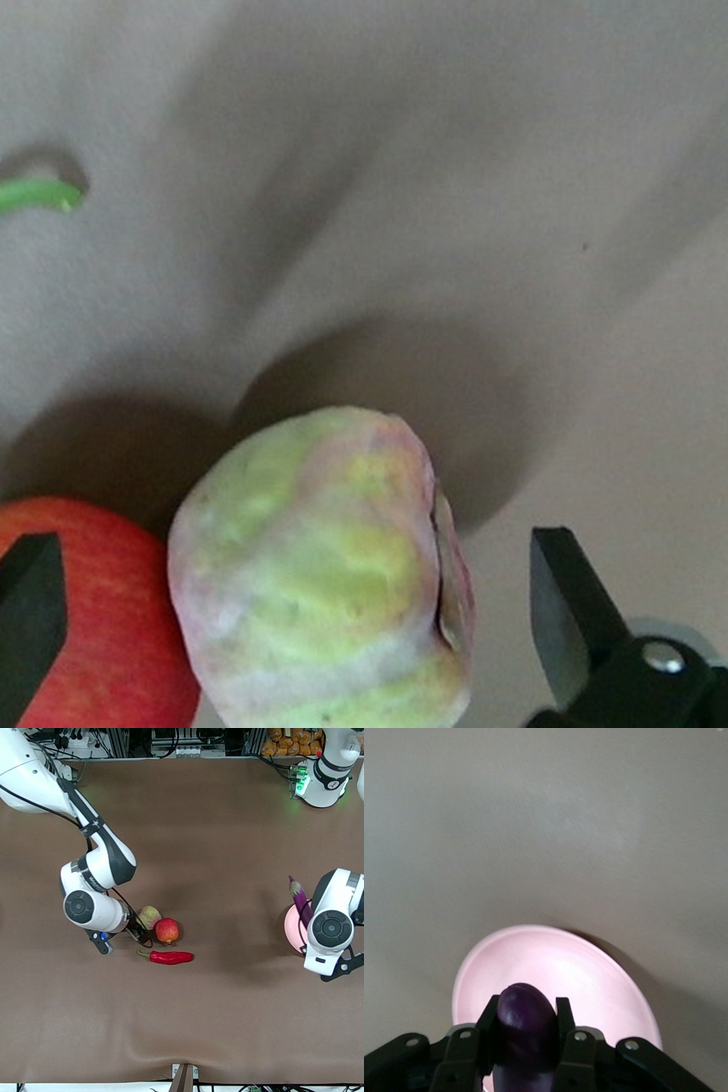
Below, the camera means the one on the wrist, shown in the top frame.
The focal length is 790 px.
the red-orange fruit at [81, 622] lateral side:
left
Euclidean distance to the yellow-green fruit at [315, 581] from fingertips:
0.010 meters
